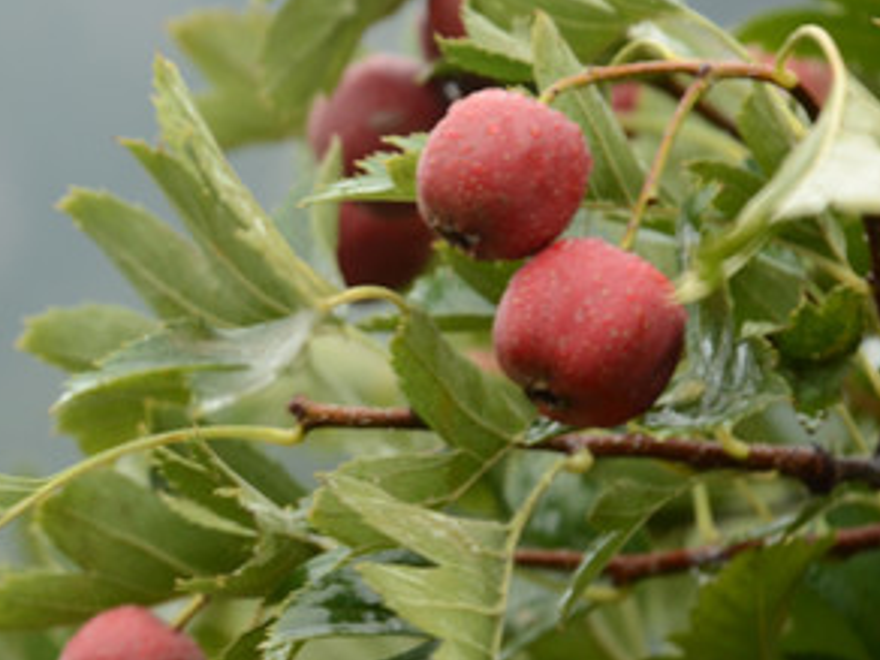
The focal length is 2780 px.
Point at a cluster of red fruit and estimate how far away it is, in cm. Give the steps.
Pixel: (501, 209)
Edge pixels: (369, 58), (652, 402)
Size in the image = √((652 − 369)² + (402 − 58)²) = 445 px
Real size ≈ 4.4 cm
Distance from the camera = focal length × real size / size in the image = 2780 × 4.4 / 445 = 27.5 cm
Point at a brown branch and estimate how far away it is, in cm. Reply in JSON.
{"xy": [646, 444], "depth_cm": 29.4}
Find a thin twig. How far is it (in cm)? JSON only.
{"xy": [727, 553], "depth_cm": 33.1}
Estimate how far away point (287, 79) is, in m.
0.377
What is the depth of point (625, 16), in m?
0.319
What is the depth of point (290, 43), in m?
0.373
